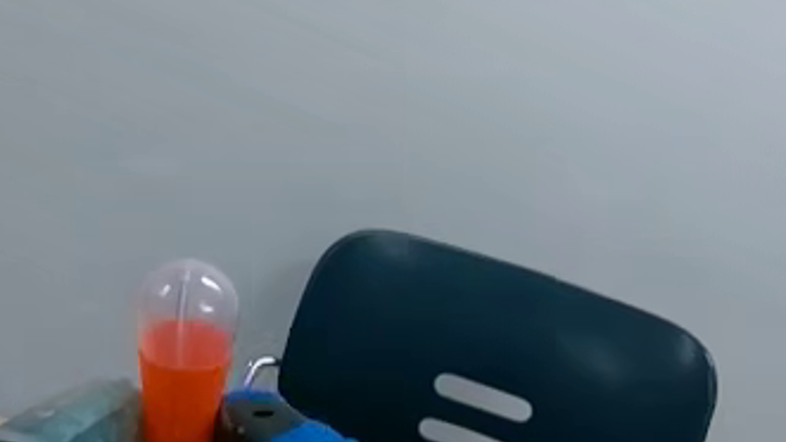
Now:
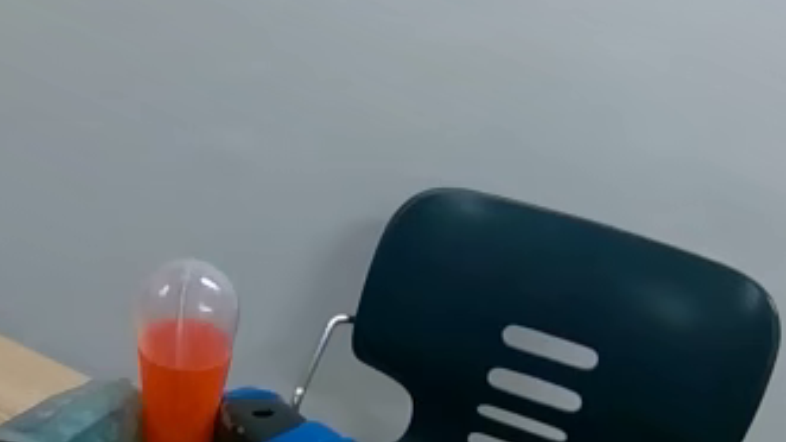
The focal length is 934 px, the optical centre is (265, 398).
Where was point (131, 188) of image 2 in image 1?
[49, 218]
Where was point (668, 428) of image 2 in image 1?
out of view
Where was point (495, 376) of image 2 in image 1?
[426, 427]
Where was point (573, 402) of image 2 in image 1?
out of view
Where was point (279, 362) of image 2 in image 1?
hidden
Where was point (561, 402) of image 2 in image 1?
out of view
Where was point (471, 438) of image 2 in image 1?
out of view
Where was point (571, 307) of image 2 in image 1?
[504, 356]
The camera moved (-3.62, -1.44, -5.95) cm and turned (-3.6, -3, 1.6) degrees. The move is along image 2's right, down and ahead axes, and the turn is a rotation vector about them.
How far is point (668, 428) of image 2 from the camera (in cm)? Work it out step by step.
Same point in image 1: out of view, so can't triangulate
Depth by eye ~ 103.0 cm
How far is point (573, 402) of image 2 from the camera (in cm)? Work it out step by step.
Same point in image 1: out of view, so can't triangulate
Depth by eye ~ 108.5 cm
